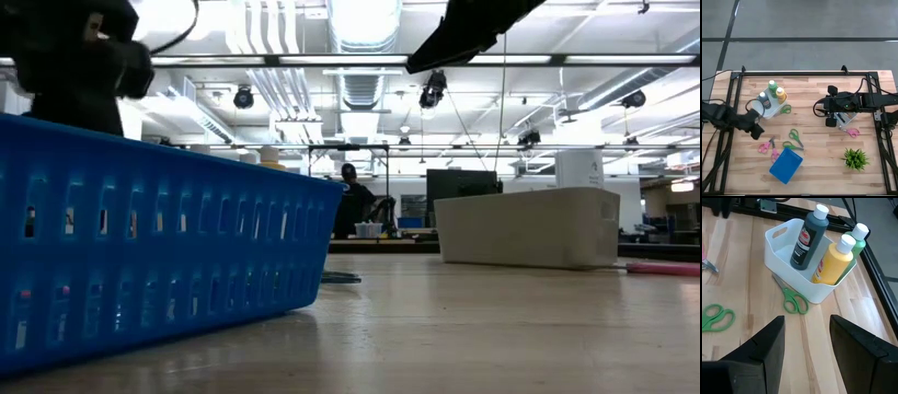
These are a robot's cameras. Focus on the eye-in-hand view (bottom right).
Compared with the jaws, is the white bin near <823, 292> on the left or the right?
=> Relative to my fingers, the white bin near <823, 292> is on my right.
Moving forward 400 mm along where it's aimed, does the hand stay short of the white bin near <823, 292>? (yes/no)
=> no
